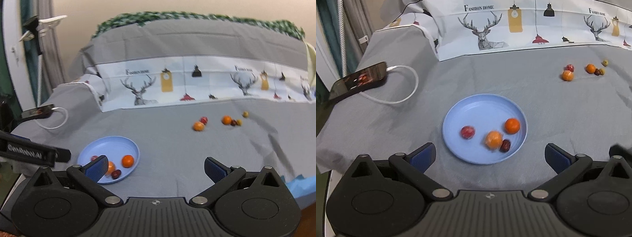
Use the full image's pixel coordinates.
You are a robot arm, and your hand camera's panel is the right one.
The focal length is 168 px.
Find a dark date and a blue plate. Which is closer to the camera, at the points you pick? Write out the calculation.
Dark date: pixel (506, 145), depth: about 36.1 cm
Blue plate: pixel (460, 115), depth: about 42.9 cm
Depths: 36.1 < 42.9
Closer: dark date
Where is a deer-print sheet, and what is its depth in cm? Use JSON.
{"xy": [519, 25], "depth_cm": 69.9}
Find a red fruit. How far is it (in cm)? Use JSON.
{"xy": [468, 132], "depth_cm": 38.1}
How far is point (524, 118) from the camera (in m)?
0.403
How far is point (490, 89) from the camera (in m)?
0.514
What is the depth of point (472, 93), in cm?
50.1
